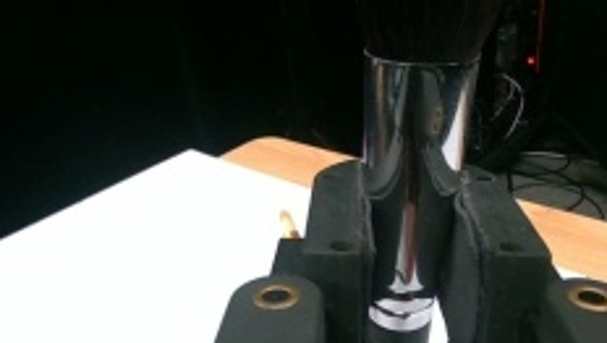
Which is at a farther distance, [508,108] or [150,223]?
[508,108]

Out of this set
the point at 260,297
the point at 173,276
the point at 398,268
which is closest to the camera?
the point at 260,297

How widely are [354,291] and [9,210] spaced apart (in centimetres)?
117.1

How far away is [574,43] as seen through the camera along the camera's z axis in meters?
1.64

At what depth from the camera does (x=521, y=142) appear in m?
1.78

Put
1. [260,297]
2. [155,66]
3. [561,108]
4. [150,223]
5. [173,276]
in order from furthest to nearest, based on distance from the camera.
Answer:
[561,108], [155,66], [150,223], [173,276], [260,297]

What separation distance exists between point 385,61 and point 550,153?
6.432 ft

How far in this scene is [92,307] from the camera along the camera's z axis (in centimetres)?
37.9

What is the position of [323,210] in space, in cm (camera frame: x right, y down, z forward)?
(0.3, 0.6, 8.8)

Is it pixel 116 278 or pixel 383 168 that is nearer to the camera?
pixel 383 168

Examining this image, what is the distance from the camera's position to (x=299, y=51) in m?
1.38

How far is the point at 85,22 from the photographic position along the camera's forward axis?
117.9 centimetres

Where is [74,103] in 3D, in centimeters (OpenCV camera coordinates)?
(-45.0, -13.3, 118.2)

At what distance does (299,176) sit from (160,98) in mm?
867

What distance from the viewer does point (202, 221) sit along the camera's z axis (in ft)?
1.52

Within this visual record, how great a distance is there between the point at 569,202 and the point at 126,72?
1271 millimetres

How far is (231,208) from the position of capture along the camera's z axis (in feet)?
1.56

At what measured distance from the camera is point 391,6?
0.250 ft

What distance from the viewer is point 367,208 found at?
0.292 feet

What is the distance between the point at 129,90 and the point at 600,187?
139.2 cm

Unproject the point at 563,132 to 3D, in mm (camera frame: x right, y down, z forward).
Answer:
(833, -126, 1752)

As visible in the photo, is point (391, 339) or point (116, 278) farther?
point (116, 278)

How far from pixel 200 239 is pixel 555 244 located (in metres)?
0.26
